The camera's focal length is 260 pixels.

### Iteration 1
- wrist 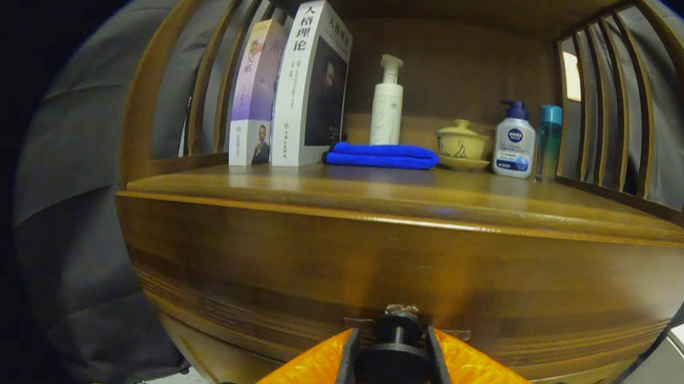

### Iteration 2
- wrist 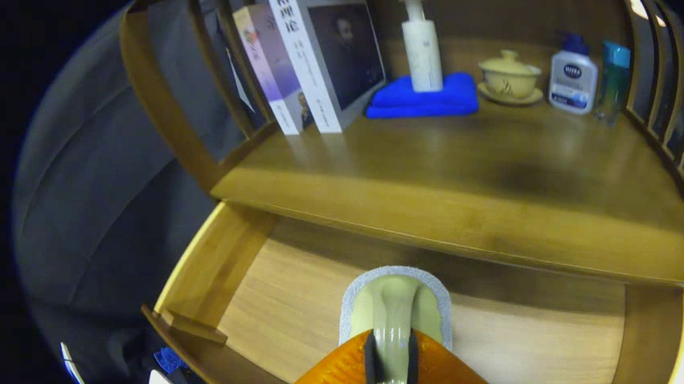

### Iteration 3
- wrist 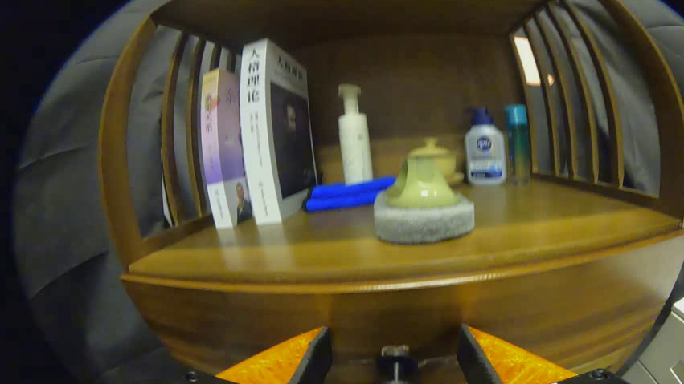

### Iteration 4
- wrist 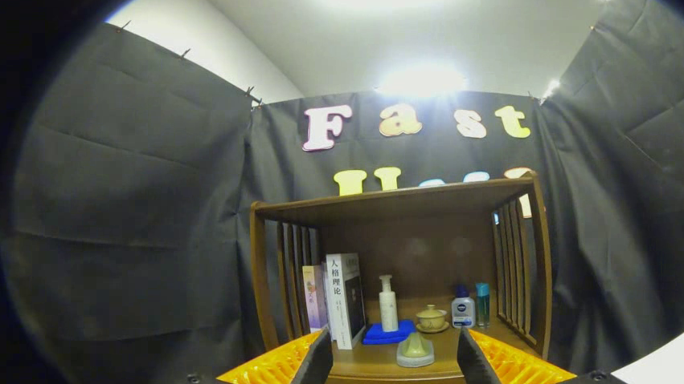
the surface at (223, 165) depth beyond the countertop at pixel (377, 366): 80.8 centimeters
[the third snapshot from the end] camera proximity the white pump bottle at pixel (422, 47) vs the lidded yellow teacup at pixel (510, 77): the lidded yellow teacup
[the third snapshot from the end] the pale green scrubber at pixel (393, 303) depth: 12.4 centimeters
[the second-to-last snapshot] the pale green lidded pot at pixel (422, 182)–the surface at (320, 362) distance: 14.4 centimeters
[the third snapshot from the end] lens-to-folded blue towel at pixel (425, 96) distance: 29.8 centimeters
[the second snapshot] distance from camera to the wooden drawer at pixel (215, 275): 31.0 centimeters
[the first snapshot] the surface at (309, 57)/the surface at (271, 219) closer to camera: the surface at (271, 219)
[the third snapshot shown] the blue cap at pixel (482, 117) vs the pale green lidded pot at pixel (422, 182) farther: the blue cap
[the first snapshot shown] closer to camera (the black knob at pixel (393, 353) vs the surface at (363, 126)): the black knob at pixel (393, 353)
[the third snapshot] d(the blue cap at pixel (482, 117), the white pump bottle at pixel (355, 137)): 19.4 centimeters
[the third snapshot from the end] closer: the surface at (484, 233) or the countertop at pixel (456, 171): the surface at (484, 233)
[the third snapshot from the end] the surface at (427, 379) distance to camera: 6.9 centimeters
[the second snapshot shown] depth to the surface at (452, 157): 22.8 centimeters
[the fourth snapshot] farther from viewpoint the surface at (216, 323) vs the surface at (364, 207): the surface at (216, 323)
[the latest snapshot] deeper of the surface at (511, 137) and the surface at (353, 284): the surface at (511, 137)
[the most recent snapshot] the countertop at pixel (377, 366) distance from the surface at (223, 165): 116.8 centimeters
